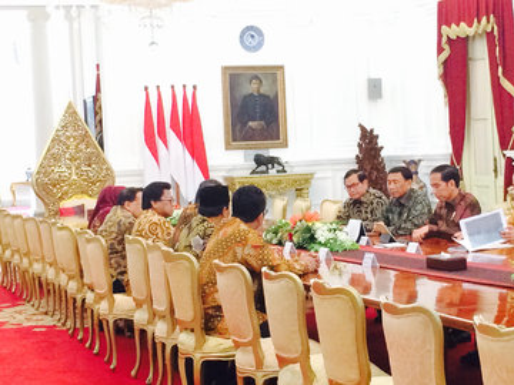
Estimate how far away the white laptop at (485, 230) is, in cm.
544.1
